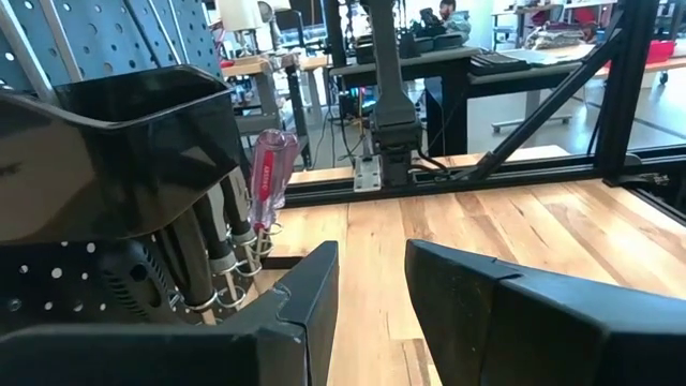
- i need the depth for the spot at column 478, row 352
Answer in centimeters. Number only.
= 6.5
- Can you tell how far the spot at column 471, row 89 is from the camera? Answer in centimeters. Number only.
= 107.3
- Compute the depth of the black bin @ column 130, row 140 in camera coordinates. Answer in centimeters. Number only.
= 11.0
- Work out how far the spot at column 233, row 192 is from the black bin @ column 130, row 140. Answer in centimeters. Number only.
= 19.1
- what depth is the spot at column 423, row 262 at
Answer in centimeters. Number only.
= 9.4
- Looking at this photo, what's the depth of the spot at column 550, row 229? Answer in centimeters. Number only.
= 48.9
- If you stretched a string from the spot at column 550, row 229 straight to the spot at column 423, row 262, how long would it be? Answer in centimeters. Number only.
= 47.9
